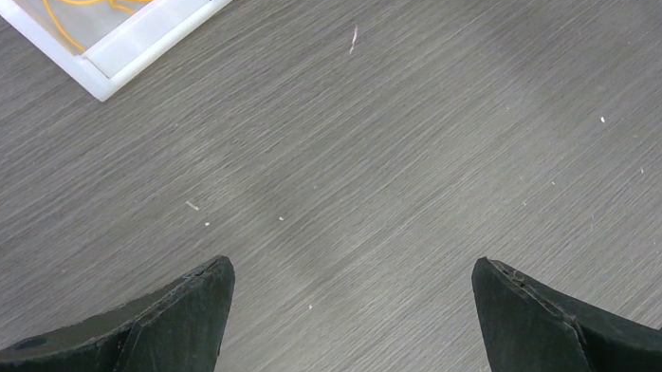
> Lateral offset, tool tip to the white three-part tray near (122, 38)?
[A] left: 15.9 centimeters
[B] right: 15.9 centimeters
A
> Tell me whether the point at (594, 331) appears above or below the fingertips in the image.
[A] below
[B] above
A
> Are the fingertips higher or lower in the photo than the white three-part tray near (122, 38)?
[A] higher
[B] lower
B
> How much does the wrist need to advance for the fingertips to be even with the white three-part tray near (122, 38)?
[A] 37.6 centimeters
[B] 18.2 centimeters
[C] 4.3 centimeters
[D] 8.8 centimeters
B
